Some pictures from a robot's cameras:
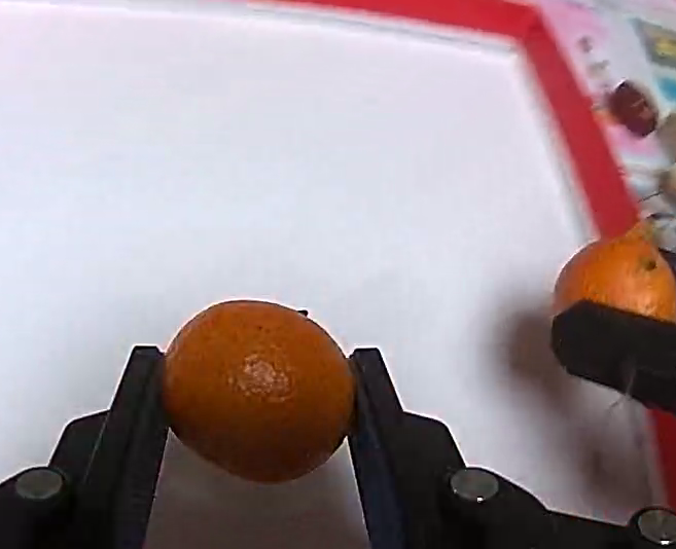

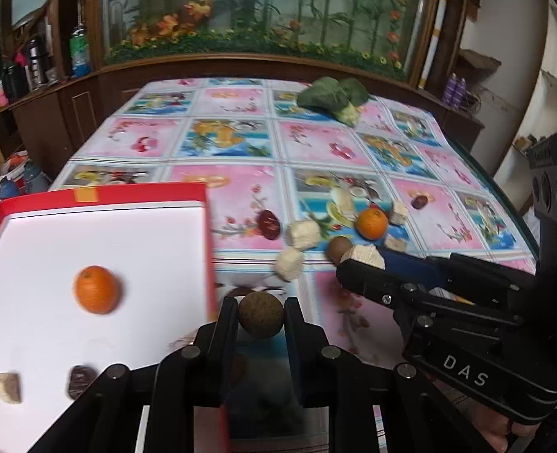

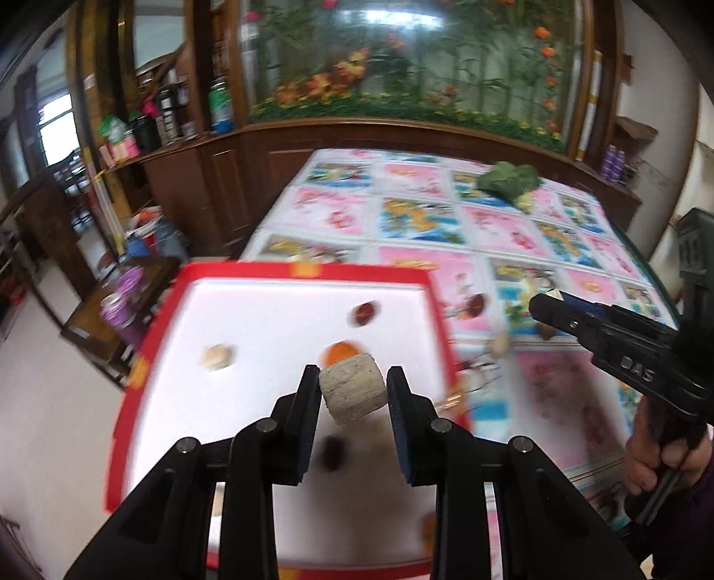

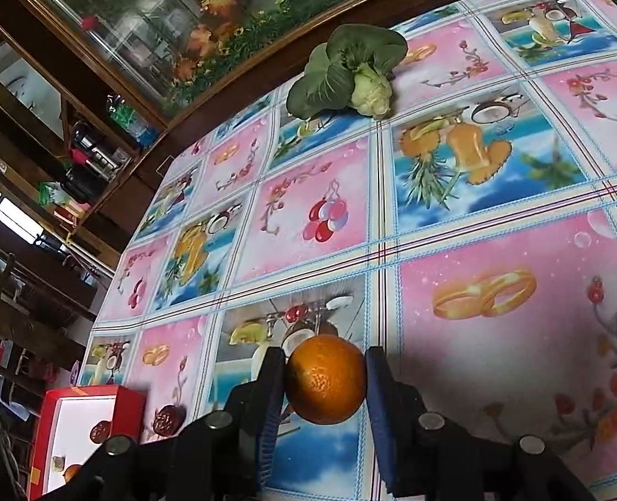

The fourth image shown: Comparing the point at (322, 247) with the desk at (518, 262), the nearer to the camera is the desk at (518, 262).
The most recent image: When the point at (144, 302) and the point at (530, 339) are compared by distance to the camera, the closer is the point at (530, 339).
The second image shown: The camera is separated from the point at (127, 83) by 99cm.
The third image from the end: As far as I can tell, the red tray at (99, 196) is 20cm from the camera.
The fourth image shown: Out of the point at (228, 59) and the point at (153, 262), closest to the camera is the point at (153, 262).
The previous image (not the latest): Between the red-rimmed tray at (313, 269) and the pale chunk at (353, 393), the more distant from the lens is the red-rimmed tray.
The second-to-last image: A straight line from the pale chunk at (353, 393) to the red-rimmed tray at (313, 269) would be 18cm long.
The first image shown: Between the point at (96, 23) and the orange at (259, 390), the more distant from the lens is the point at (96, 23).
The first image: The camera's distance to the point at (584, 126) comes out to 23cm.
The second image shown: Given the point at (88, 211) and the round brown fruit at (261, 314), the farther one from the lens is the point at (88, 211).
